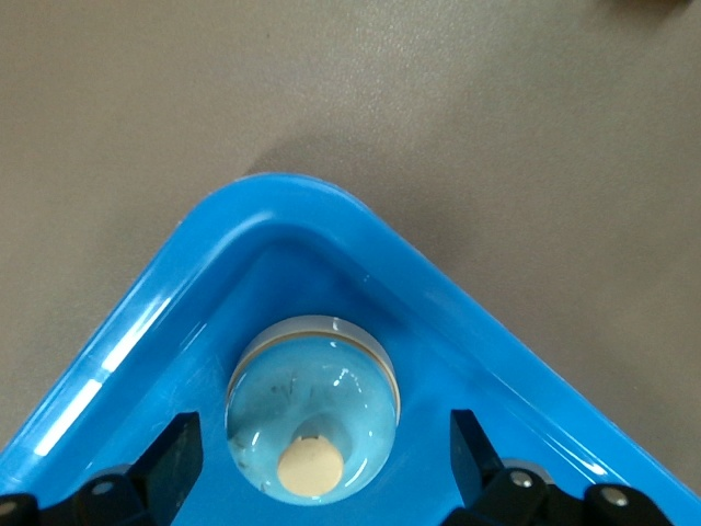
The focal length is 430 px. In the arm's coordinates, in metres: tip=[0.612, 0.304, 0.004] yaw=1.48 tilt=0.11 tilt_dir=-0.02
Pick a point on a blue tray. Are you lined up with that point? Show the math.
Blue tray: at (330, 225)
Spot straight below the gripper: (325, 419)
Gap right in the image ~ 0.005 m
Gap up in the image ~ 0.078 m
Image right, in the arm's axes = (cos(yaw), sin(yaw)) = (cos(1.48), sin(1.48)) = (0.091, 0.996)
Image up, in the arm's axes = (-sin(yaw), cos(yaw)) = (-0.996, 0.091)
Move = gap right * image right + gap up * image up = 0.005 * (0.091, 0.996) + 0.078 * (-0.996, 0.091) = (-0.077, 0.012) m
New position = tip + move = (0.612, 0.304) + (-0.077, 0.012) = (0.535, 0.316) m
Length of the move = sqrt((-0.077)**2 + 0.012**2) = 0.078 m
Lined up (within 0.02 m)? 0.078 >= 0.02, so no
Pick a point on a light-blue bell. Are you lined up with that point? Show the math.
Light-blue bell: at (312, 421)
Spot straight below the gripper: (325, 419)
Gap right in the image ~ -0.002 m
Gap up in the image ~ 0.019 m
Image right, in the arm's axes = (cos(yaw), sin(yaw)) = (cos(1.48), sin(1.48)) = (0.091, 0.996)
Image up, in the arm's axes = (-sin(yaw), cos(yaw)) = (-0.996, 0.091)
Move = gap right * image right + gap up * image up = -0.002 * (0.091, 0.996) + 0.019 * (-0.996, 0.091) = (-0.019, 0.000) m
New position = tip + move = (0.612, 0.304) + (-0.019, 0.000) = (0.593, 0.304) m
Length of the move = sqrt((-0.019)**2 + 0.000**2) = 0.019 m
Lined up (within 0.02 m)? 0.019 < 0.02, so yes
